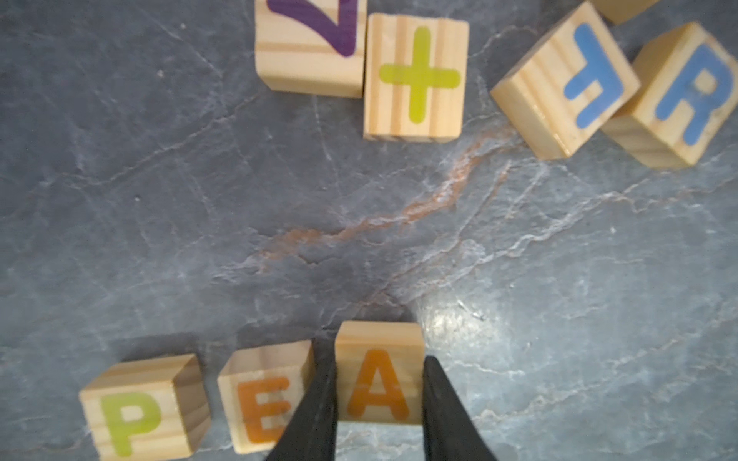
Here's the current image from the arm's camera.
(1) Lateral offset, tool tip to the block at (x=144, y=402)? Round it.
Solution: left 7 centimetres
